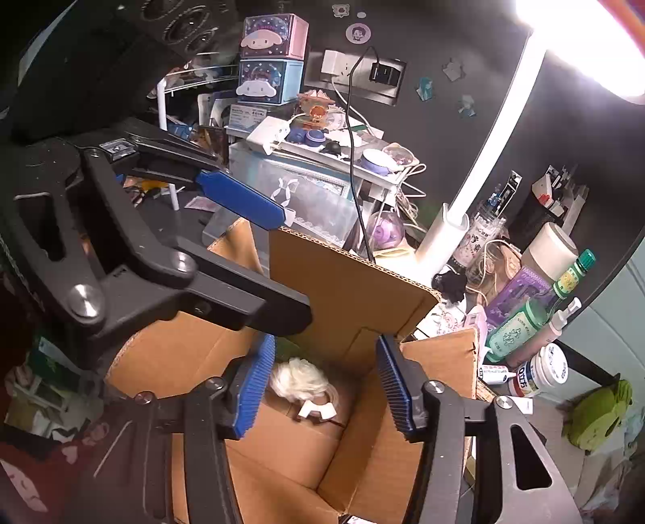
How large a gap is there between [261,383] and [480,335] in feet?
1.148

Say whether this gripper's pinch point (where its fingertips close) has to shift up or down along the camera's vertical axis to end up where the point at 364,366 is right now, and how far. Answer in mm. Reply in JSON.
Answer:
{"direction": "down", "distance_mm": 64}

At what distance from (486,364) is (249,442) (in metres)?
0.345

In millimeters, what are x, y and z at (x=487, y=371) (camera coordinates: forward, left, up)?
(292, -252, -146)

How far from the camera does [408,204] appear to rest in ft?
1.531

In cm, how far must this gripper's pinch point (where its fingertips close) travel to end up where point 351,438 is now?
14.8

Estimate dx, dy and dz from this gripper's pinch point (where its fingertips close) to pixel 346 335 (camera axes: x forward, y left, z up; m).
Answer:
(0.096, -0.022, -0.020)

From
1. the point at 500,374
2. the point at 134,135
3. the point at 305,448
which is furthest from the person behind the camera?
the point at 500,374

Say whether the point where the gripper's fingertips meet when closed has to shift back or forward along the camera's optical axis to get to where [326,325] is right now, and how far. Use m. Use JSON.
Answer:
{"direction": "forward", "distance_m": 0.099}

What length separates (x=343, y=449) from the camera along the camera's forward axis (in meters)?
0.205

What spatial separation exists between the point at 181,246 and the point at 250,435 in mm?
236

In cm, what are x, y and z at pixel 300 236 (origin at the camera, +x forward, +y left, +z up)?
(16.3, 1.4, 2.5)

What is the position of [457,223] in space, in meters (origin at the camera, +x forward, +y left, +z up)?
(0.326, -0.203, 0.076)

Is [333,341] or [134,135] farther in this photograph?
[333,341]

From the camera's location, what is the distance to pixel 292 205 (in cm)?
35.9

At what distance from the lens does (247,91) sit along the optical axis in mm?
320

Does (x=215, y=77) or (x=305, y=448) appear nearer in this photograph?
(x=305, y=448)

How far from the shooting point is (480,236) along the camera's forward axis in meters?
0.376

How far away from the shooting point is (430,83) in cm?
31.8

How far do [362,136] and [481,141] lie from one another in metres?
0.234

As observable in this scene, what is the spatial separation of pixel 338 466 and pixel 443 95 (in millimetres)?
569

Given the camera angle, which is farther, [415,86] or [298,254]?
[415,86]

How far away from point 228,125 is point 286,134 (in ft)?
0.455

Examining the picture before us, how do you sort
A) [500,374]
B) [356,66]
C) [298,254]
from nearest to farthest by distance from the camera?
[298,254] < [500,374] < [356,66]

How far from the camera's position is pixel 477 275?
391 mm

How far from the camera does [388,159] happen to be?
323 millimetres

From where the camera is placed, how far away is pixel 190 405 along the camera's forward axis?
0.200ft
